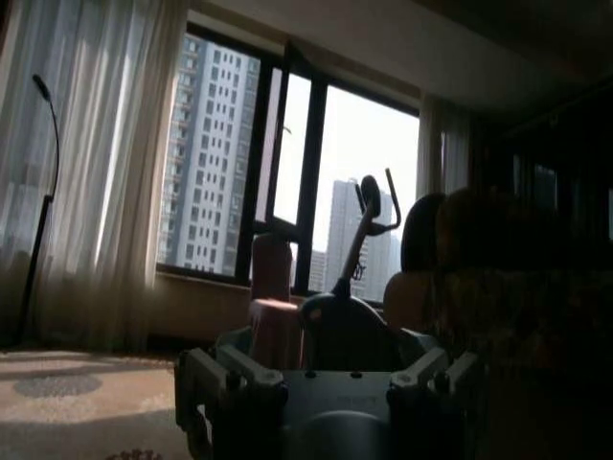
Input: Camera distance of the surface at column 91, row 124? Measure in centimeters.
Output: 245.1
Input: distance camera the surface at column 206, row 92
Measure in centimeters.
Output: 292.6
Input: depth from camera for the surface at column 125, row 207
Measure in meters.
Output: 2.435
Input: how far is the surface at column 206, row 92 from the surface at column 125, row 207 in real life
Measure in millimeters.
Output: 1083
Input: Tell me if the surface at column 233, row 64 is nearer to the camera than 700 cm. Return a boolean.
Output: true
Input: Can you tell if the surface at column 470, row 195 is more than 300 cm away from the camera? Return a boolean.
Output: false
